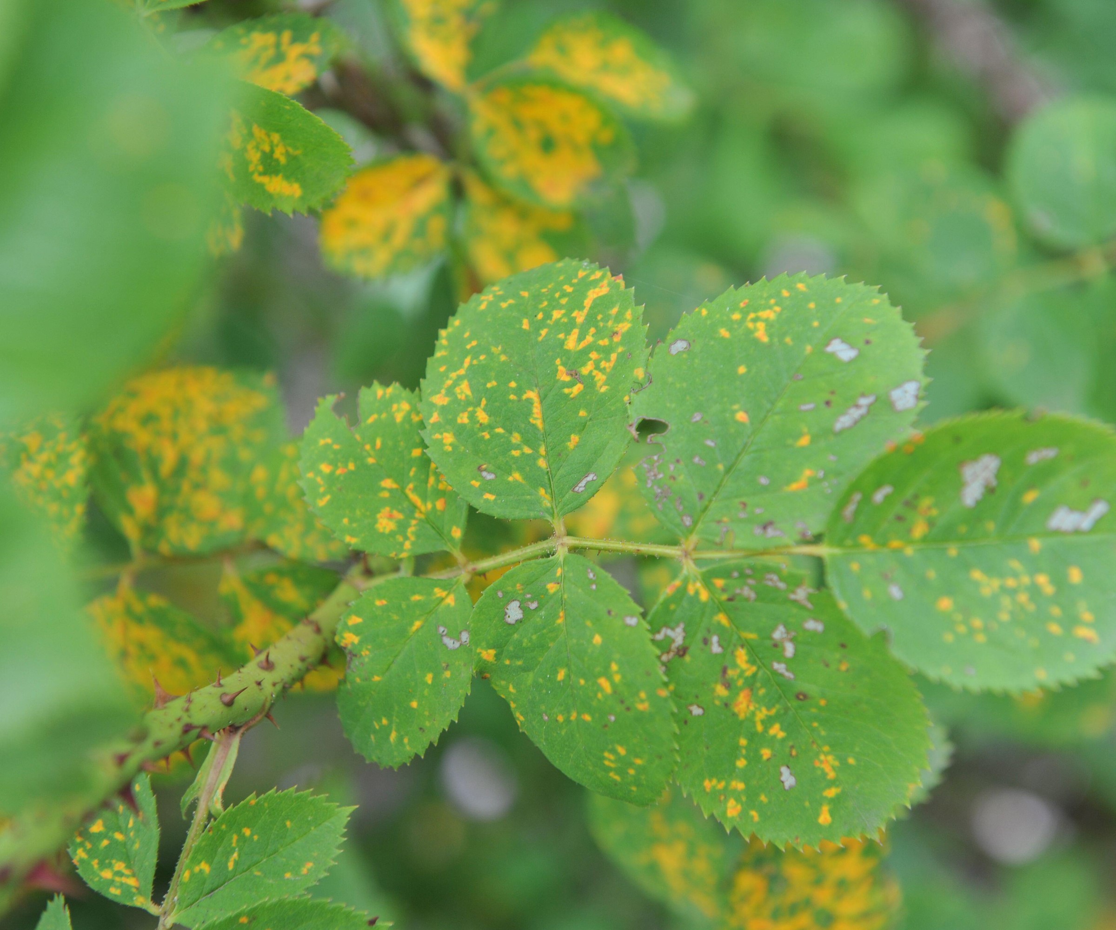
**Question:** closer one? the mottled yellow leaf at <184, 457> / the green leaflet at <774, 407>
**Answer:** The green leaflet is nearer.

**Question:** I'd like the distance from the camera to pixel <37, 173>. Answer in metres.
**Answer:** About 0.06 m from the camera.

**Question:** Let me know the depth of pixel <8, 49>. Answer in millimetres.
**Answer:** Depth: 61 mm.

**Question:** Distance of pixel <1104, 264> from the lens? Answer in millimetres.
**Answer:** I'd estimate 175 mm.

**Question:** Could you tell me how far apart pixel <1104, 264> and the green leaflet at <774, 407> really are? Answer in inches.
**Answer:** About 4 in apart.

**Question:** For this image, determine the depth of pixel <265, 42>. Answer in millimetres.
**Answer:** Roughly 112 mm from the viewpoint.

